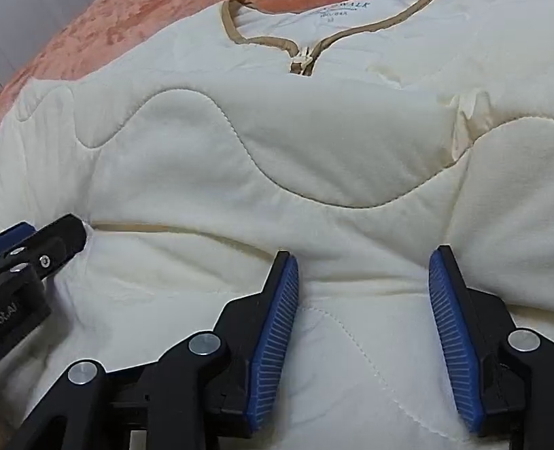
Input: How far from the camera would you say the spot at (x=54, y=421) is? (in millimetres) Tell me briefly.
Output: Maybe 63 millimeters.
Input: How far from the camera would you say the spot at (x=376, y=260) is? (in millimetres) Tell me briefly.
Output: Maybe 120 millimeters.
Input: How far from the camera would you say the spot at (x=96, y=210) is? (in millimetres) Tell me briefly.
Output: Maybe 182 millimeters.
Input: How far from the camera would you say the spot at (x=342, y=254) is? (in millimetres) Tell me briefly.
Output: Maybe 124 millimeters.
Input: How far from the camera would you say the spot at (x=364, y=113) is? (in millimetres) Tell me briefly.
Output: Maybe 121 millimeters.
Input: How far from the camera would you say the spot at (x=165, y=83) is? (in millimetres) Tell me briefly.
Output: Maybe 164 millimeters.
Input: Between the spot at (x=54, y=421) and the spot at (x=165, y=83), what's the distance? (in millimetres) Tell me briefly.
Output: My estimate is 137 millimeters.
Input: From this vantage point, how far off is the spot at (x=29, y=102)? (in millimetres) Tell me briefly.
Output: It's roughly 257 millimeters from the lens.
